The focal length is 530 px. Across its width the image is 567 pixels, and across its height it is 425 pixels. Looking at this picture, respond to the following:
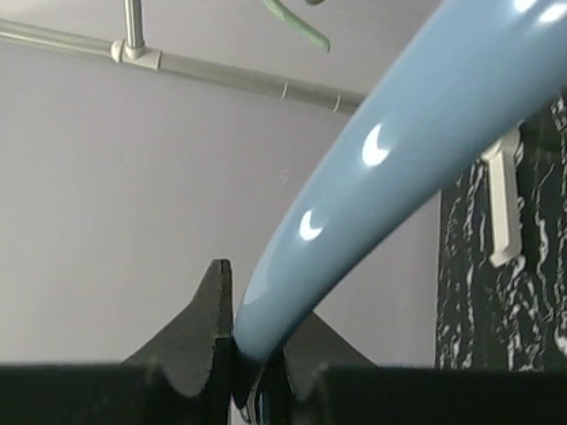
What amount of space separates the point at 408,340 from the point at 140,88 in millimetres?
698

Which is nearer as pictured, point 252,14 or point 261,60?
point 252,14

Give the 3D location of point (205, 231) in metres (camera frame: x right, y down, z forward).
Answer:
(-0.142, 0.034, 0.967)

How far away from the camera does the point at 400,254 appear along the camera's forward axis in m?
1.022

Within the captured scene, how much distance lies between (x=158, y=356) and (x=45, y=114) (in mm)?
1028

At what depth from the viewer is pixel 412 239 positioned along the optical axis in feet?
3.396

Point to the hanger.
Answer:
(454, 105)

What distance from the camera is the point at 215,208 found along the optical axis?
3.232 feet

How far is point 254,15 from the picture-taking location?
911 mm

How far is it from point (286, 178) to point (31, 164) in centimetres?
47.4

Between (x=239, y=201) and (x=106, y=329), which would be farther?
(x=239, y=201)

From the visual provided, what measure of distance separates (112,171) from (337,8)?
495mm

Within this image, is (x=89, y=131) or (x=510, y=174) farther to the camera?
(x=89, y=131)

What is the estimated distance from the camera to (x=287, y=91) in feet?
2.370

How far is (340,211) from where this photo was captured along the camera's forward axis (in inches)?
2.38

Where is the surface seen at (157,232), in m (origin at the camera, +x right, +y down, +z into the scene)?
(-0.229, 0.037, 0.952)

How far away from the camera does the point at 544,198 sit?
66.1 cm

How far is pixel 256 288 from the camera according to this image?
3.18 inches
